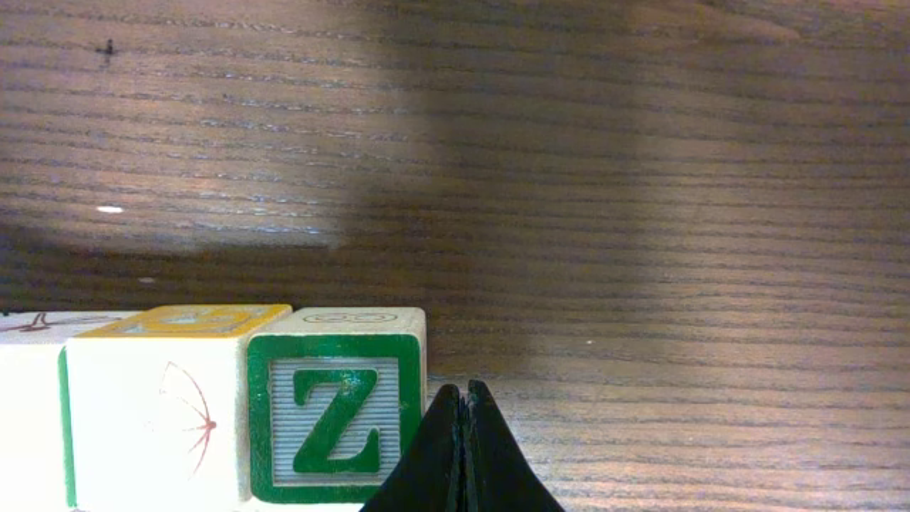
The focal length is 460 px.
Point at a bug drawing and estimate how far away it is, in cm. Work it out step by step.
Pixel: (185, 406)
Edges: (163, 372), (205, 456)
Size in the image = √((205 - 163)² + (456 - 372)²) = 94 px
True size ≈ 1.6 cm
Distance from the camera = focal length × true size / size in the image = 460 × 1.6 / 94 = 7.8 cm
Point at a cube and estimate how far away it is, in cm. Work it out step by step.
Pixel: (336, 360)
Edges: (250, 407), (425, 404)
Size in the image = √((425 - 250)² + (407 - 404)²) = 175 px
True size ≈ 3.0 cm
Distance from the camera = focal length × true size / size in the image = 460 × 3.0 / 175 = 7.9 cm
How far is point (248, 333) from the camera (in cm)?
8.0
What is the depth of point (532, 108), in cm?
10.9
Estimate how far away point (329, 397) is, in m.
0.08
